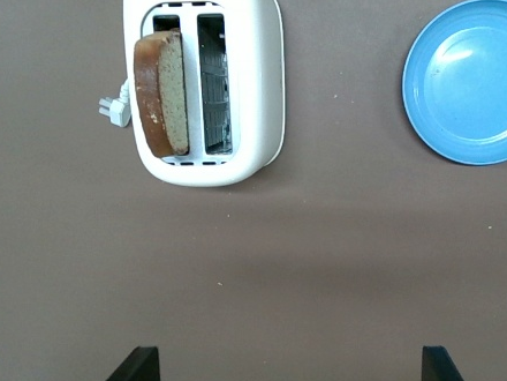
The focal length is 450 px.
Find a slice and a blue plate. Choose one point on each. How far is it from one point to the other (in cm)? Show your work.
Slice: at (159, 52), depth ≈ 35.4 cm
Blue plate: at (484, 69), depth ≈ 54.9 cm
Offset across the image ≈ 33.2 cm
Depth offset = 54.9 - 35.4 = 19.5 cm
Total distance = √(offset across the image² + depth offset²) = √(33.2² + 19.5²) = 38.5 cm
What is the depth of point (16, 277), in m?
0.636
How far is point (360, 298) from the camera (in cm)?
62.3
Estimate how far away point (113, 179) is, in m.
0.601
